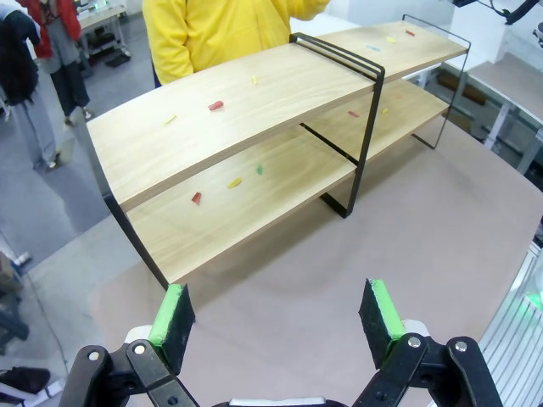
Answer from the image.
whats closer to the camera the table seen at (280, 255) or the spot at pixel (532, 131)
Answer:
The table seen at (280, 255)
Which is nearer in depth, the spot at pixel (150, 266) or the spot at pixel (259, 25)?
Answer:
The spot at pixel (150, 266)
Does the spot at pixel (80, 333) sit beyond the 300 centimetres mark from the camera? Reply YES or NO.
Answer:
NO
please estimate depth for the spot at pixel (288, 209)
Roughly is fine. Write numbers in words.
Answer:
Fifty-one centimetres
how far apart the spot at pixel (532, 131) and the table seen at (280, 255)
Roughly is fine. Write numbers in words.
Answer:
Two hundred eighty-six centimetres
